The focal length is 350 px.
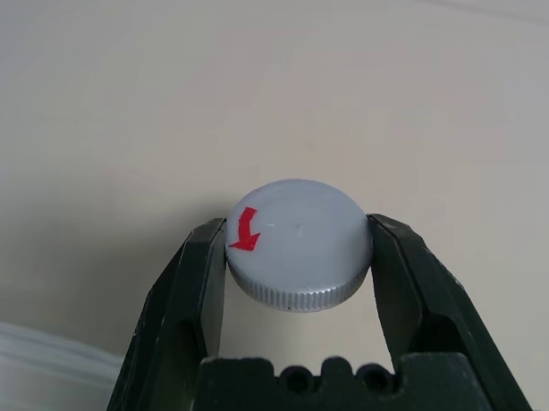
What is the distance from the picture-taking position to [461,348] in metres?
0.070

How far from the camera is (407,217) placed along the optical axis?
0.196 metres

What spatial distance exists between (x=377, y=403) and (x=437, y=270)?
0.142 feet

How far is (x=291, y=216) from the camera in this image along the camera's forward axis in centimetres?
11.8

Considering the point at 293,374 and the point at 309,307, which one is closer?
the point at 293,374

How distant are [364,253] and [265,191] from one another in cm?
4.0

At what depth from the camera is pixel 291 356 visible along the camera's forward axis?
0.159 m

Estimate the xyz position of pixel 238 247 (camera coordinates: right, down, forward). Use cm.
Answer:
(-1.2, 1.3, 11.2)

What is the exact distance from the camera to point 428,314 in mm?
75

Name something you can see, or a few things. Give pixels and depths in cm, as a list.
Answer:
- round grey cap (299,239): 11.3 cm

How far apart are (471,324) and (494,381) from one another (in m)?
0.013

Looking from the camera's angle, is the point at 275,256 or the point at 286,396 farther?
the point at 275,256

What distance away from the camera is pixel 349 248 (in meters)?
0.112

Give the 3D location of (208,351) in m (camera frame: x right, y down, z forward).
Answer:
(-0.015, 0.034, 0.082)

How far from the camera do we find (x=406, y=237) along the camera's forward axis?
0.099 metres

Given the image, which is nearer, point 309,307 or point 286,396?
point 286,396

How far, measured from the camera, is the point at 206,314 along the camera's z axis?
0.275 feet

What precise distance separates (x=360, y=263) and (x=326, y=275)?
12 millimetres
